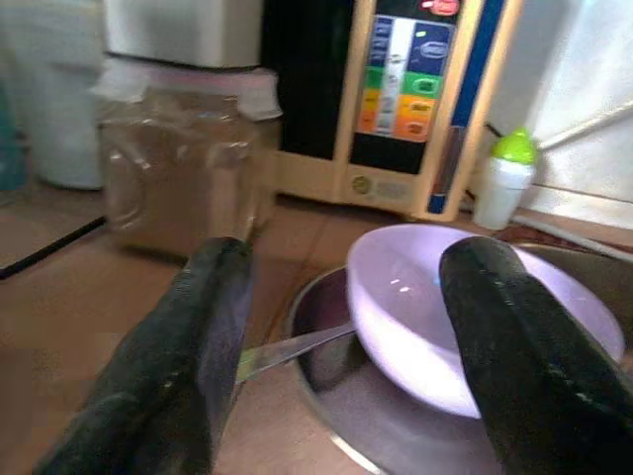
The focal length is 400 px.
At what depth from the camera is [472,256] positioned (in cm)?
9.5

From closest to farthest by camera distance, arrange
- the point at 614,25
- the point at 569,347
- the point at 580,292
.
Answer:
the point at 569,347
the point at 580,292
the point at 614,25

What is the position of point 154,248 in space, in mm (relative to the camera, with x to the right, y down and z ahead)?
(-128, 9, 307)

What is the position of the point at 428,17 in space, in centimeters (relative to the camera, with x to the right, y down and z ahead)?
(9.2, -18.4, 32.8)

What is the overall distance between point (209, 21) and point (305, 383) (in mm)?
220

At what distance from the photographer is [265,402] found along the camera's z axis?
215mm

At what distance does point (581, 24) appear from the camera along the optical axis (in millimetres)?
447

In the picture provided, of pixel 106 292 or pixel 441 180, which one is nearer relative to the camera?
pixel 106 292

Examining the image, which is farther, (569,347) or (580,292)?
(580,292)

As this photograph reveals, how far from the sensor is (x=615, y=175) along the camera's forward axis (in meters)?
0.501

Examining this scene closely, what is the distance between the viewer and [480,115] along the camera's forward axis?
0.357 metres

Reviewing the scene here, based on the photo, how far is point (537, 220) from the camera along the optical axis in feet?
1.659

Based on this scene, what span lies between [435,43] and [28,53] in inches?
14.21

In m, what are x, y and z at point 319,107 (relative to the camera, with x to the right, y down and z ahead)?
(0.001, -0.123, 0.374)

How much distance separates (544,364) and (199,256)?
2.77 inches

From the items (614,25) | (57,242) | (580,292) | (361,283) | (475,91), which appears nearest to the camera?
(361,283)

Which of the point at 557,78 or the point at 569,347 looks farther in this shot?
the point at 557,78

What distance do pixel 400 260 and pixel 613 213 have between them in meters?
0.415

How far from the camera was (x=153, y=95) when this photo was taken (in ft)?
0.834

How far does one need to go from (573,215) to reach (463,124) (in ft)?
0.916

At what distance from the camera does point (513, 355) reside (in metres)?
0.068

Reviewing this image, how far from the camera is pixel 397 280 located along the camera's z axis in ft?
0.901

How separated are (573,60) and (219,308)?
549mm
